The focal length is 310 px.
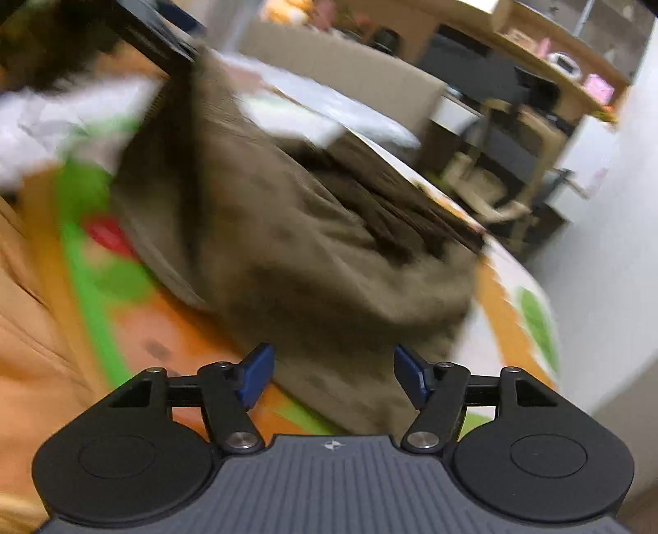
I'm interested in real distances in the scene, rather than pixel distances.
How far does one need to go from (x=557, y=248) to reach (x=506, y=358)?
1.46 metres

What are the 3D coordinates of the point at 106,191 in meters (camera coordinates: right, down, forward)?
(-0.194, -0.074, 0.202)

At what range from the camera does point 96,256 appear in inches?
6.30

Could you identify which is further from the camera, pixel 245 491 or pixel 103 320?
pixel 103 320

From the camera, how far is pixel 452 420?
62 millimetres

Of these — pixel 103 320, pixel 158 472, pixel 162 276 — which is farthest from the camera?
pixel 162 276

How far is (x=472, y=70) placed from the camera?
1.45 meters

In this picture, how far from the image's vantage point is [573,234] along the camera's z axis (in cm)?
117.4

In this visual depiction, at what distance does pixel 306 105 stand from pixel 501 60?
4.905ft

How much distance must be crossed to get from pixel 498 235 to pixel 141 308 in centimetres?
138.0

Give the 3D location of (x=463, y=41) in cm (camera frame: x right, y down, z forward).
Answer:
(85.0, -154.9, 142.0)

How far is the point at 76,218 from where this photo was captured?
171 millimetres

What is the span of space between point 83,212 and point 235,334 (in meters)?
0.16

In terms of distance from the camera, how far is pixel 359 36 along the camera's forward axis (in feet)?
5.09

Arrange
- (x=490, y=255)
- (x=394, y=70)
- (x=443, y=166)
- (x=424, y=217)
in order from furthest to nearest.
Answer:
1. (x=443, y=166)
2. (x=394, y=70)
3. (x=490, y=255)
4. (x=424, y=217)

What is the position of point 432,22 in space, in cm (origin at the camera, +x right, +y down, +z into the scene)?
(69.4, -178.6, 150.0)

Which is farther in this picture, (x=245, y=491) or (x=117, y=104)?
(x=117, y=104)

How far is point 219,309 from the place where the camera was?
0.16m

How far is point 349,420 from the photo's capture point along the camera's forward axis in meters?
0.15

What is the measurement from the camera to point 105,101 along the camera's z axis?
355 millimetres

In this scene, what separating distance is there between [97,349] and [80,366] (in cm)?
1.4

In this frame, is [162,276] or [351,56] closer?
[162,276]

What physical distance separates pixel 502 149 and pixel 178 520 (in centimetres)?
168.2
